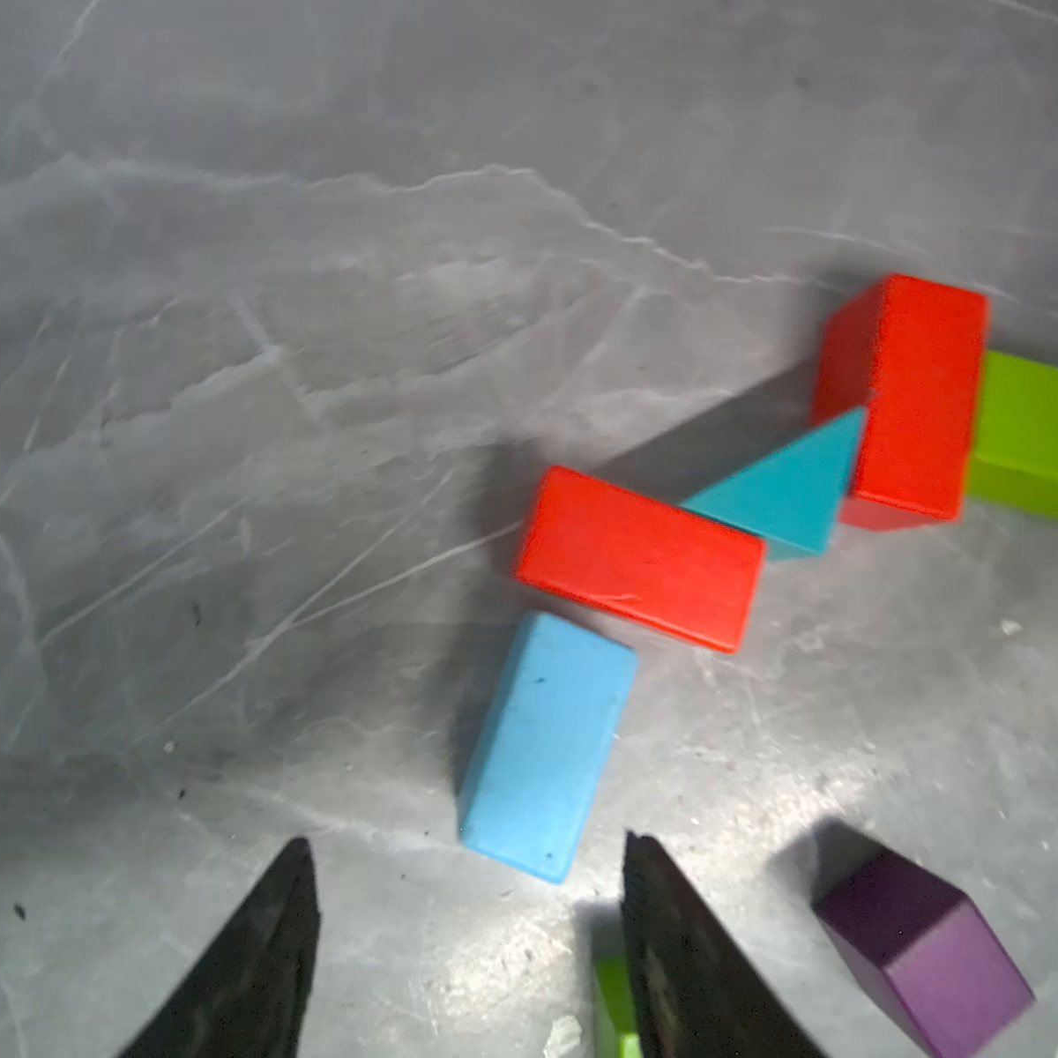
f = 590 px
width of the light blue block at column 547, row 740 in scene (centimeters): 3.1
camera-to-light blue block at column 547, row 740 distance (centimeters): 14.8
